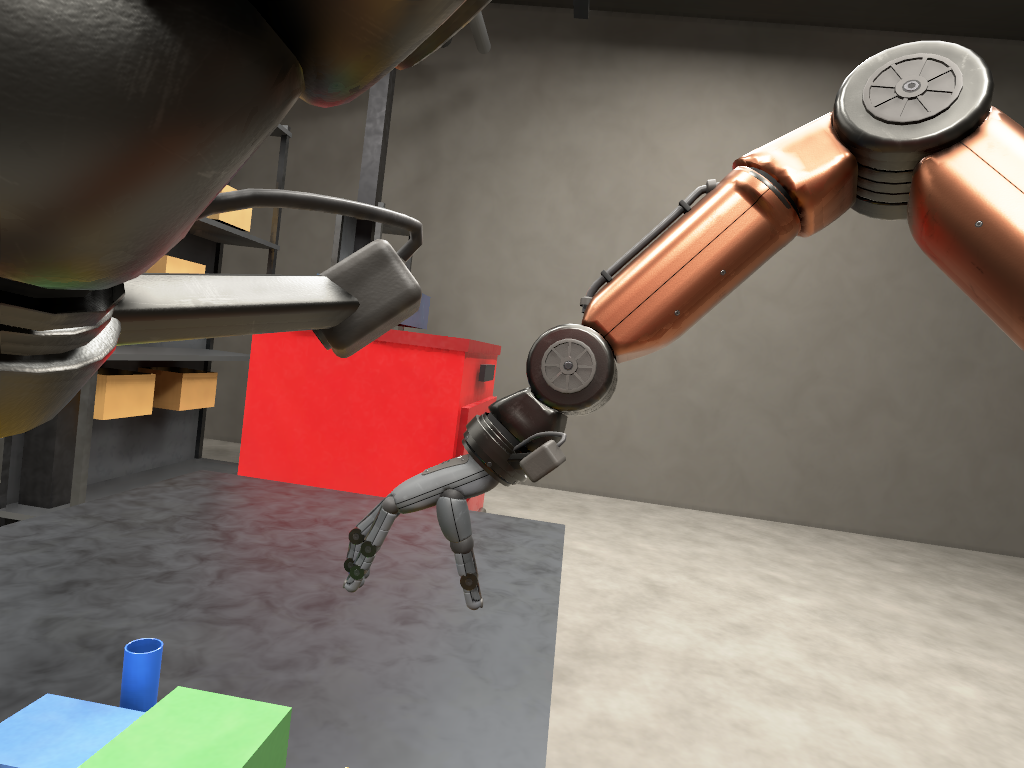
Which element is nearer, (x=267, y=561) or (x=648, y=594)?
(x=267, y=561)

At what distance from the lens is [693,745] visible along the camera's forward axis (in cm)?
219.9

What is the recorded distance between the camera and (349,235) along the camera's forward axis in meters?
4.75

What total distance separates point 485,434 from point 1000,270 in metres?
0.35

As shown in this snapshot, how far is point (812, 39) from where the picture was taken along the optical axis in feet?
19.23

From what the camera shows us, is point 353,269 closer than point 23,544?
Yes

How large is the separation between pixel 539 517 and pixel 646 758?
299.5cm

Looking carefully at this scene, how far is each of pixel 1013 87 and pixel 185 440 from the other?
7.48 m

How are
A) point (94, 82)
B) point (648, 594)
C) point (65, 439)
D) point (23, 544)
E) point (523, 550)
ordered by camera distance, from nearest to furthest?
1. point (94, 82)
2. point (23, 544)
3. point (523, 550)
4. point (65, 439)
5. point (648, 594)

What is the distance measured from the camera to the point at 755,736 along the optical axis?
2304 millimetres

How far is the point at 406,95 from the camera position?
20.574 ft

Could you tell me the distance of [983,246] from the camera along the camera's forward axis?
0.39m

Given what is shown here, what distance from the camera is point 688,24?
5972mm

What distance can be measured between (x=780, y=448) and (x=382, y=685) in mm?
5862

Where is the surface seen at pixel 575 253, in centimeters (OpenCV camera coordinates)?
(61.3, -126.0, 615.1)

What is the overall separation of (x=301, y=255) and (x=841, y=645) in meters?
5.62

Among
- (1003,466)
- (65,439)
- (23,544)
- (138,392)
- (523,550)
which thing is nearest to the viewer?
(23,544)

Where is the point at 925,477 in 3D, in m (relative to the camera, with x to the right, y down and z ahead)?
(3.819, 0.864, 5.886)

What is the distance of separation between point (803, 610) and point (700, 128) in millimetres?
4370

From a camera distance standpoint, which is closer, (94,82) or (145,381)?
(94,82)

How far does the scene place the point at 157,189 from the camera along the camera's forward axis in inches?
2.63

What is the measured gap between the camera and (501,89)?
6173 mm

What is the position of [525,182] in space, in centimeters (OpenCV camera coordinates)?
(13.1, -195.4, 617.8)
